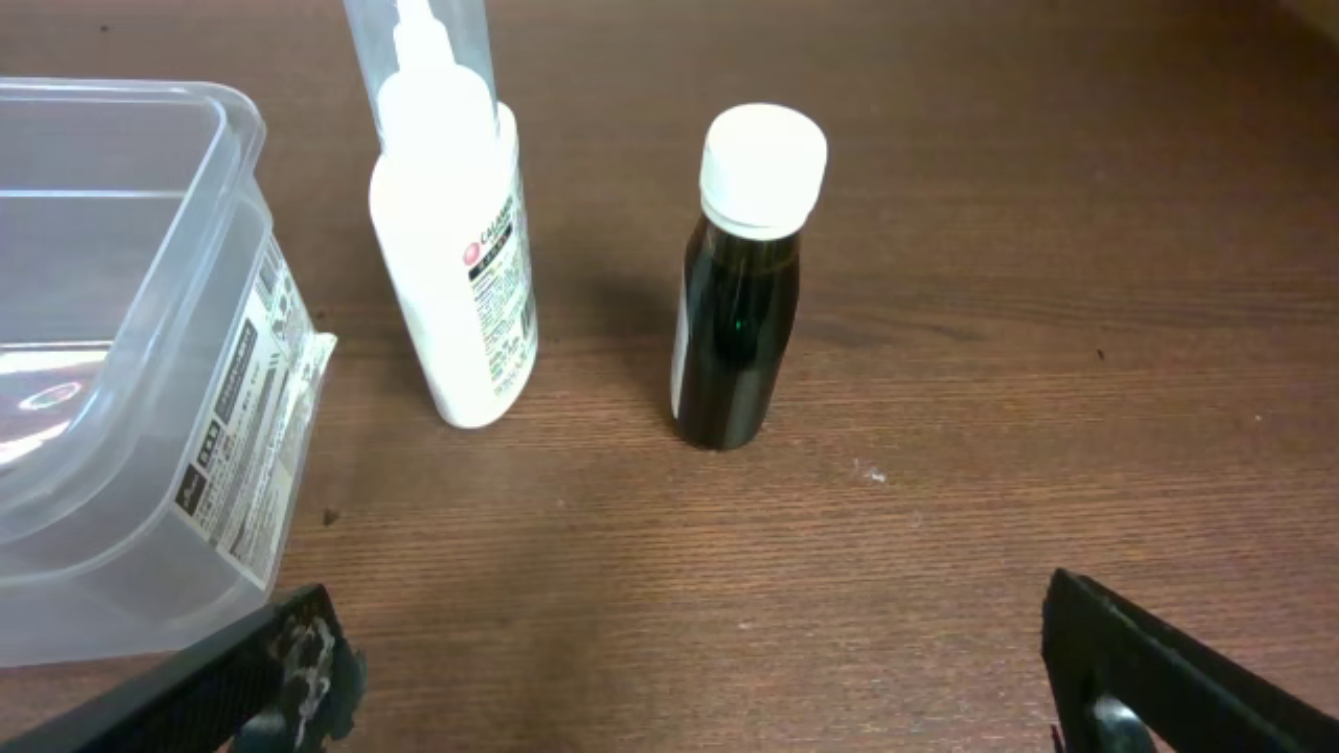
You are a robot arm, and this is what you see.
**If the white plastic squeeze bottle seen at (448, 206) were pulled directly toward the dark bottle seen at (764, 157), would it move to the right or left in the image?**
right

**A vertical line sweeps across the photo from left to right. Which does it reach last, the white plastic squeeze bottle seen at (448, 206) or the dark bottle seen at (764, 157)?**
the dark bottle

